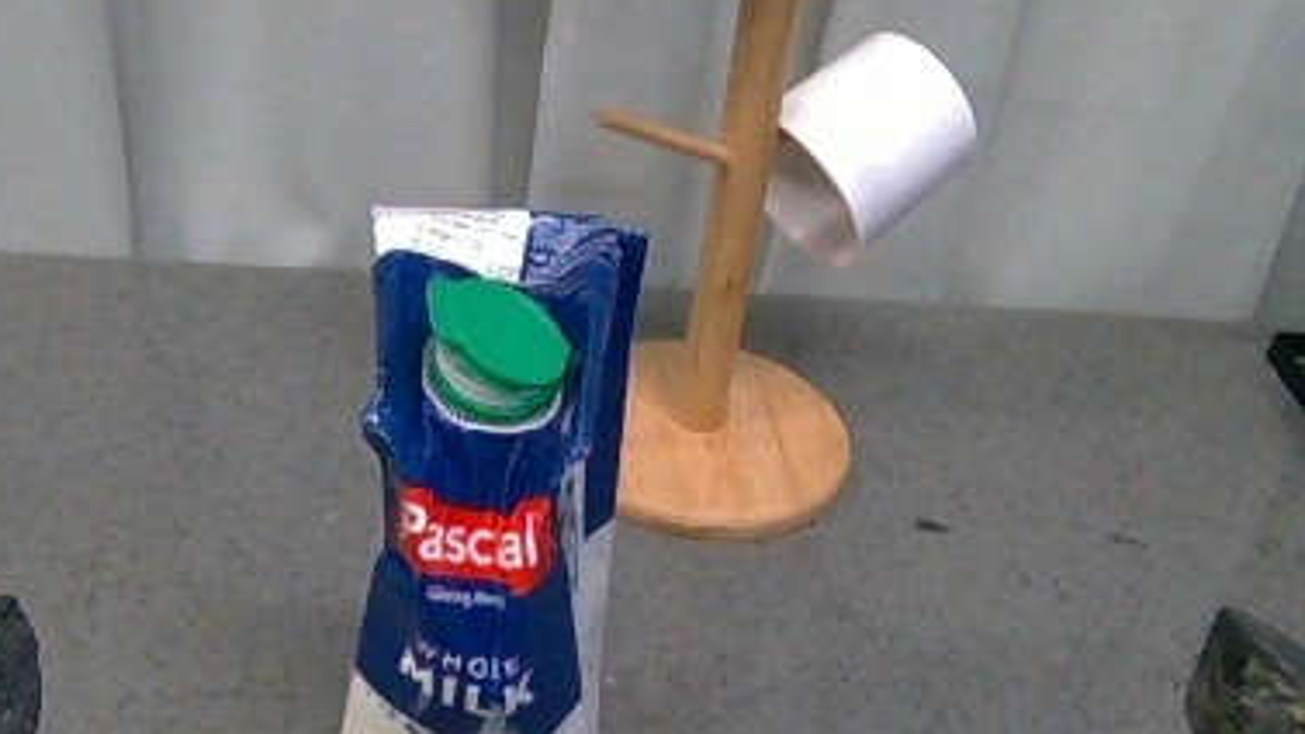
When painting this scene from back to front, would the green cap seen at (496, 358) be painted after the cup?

yes

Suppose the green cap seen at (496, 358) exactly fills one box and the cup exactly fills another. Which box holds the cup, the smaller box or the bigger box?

the bigger box

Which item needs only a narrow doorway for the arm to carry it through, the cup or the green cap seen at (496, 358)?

the green cap

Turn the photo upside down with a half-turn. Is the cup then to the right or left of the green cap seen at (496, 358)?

left

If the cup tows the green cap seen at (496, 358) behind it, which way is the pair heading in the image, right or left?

right

